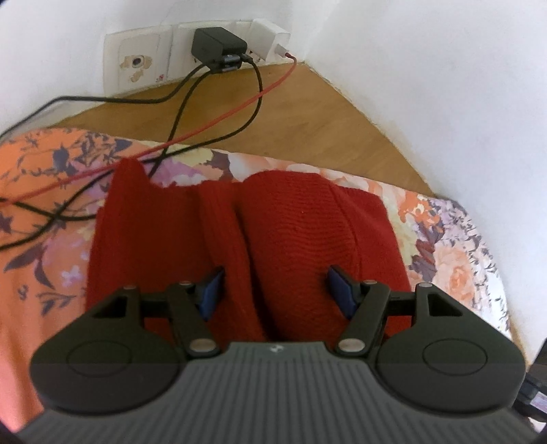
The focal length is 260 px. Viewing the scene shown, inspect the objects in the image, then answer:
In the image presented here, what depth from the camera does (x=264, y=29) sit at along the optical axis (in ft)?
0.972

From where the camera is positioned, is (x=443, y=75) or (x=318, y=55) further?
(x=318, y=55)

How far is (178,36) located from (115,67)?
8.9 cm

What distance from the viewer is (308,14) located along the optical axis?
0.363 m

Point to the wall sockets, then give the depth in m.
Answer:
(137, 65), 0.238 m

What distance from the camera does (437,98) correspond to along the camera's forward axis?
362mm

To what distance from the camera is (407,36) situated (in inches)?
13.14

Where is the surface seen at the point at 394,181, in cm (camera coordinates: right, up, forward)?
(20.1, 5.3, 40.6)

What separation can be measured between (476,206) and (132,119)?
1.958ft

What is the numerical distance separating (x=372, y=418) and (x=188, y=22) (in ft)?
1.219

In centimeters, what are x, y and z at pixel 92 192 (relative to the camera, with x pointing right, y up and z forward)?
(-16.9, 1.8, 18.7)

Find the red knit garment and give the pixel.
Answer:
[294, 232]

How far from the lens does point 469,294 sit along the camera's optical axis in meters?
0.325

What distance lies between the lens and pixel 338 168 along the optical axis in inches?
14.05

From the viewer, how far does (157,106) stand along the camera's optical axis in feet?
0.905

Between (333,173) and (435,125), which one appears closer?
(333,173)

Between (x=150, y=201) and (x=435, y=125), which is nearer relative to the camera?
(x=150, y=201)

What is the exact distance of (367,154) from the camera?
41.0 cm

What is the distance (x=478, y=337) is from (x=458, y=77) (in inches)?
17.94
